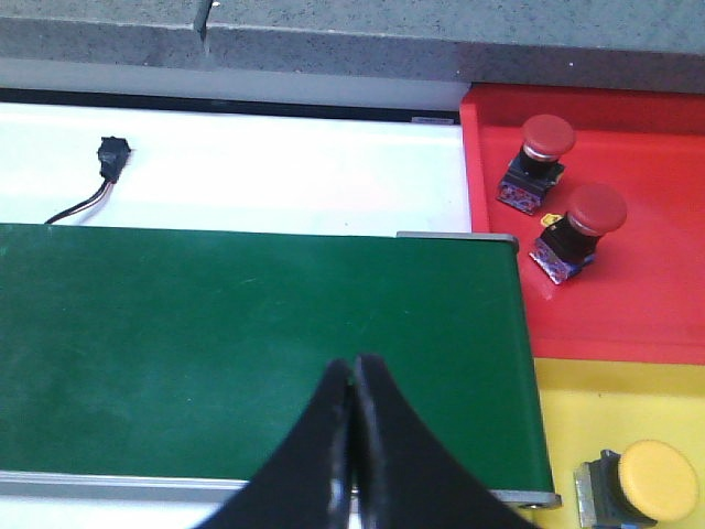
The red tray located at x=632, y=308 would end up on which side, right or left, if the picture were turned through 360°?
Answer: right
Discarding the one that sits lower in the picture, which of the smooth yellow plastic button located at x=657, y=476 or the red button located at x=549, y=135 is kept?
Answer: the red button
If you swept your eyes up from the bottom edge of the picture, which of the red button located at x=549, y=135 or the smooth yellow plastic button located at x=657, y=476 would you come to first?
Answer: the smooth yellow plastic button
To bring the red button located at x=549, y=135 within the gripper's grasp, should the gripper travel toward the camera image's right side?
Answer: yes
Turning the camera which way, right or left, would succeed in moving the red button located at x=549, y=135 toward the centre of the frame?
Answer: right
